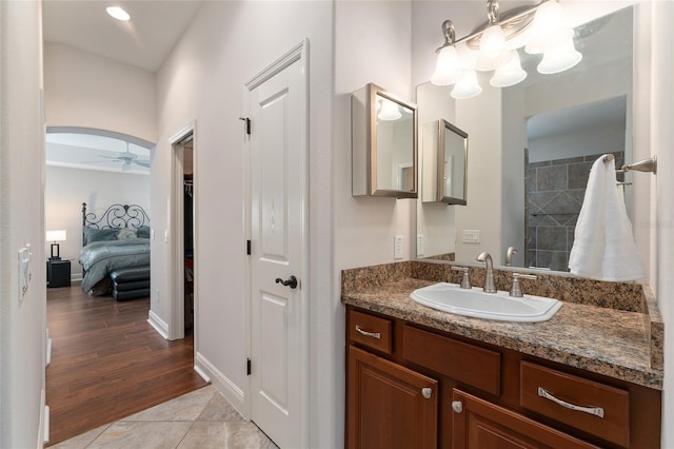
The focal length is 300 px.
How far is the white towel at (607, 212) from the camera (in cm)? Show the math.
Edge pixels: (601, 155), (637, 281)
Physical span ≈ 40.7 cm
Span in pixels = sqrt((637 - 601)^2 + (281 - 155)^2) = 131 px
Depth = focal length * physical span / span in pixels = 300 * 40.7 / 131 = 93.2 cm
